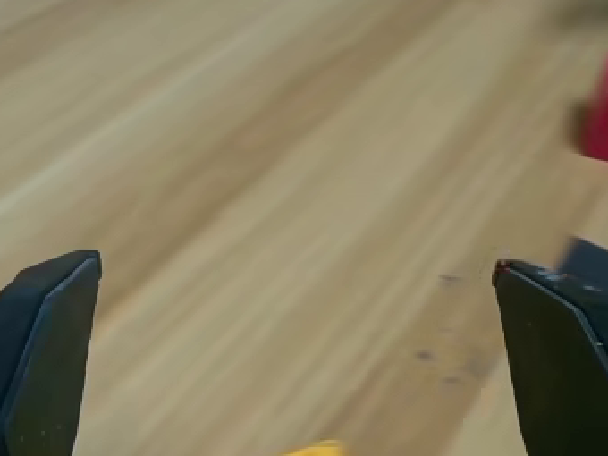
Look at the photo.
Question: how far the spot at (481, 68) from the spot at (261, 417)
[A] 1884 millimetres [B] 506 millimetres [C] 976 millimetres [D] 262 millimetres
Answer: D

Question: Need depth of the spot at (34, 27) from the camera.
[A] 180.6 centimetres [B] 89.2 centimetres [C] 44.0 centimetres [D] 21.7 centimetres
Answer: C

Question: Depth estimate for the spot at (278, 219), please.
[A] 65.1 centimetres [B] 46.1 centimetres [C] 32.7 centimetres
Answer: C

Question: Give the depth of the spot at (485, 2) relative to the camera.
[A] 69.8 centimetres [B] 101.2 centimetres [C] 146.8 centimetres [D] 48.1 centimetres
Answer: D

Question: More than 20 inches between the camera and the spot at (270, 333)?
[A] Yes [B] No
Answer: B

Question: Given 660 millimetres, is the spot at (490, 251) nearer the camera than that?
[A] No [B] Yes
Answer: B

